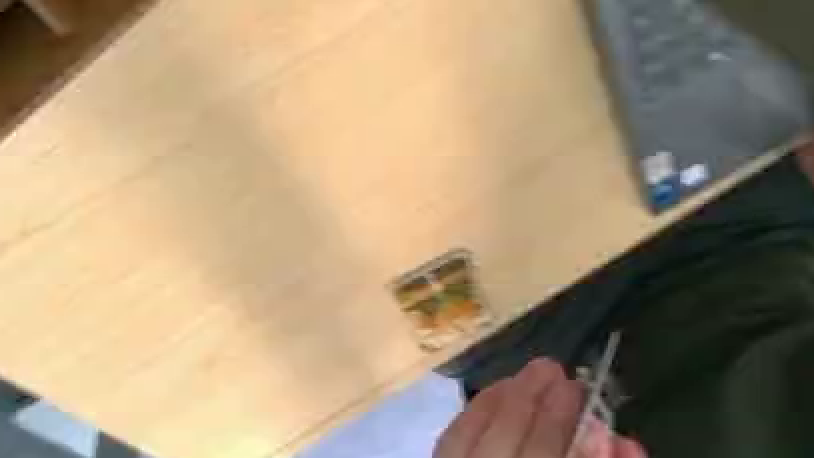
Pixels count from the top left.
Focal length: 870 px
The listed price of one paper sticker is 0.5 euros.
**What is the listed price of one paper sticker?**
0.5 euros

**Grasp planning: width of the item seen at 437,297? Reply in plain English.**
I'd say 5.5 cm.

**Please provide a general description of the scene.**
The photo is a blurry, tilted view of a light-coloured table with a small, multicoloured, roughly square item near its edge. Part of a dark grey laptop is visible at the upper right. At the lower right, a person's hand holds a thin, pale object in front of dark fabric.

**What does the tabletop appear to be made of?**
The tabletop appears to be made of wood or a wood-effect laminate.

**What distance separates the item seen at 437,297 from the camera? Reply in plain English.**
Roughly 61.1 cm.

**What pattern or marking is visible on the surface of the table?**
The table surface shows faint streaks resembling wood grain.

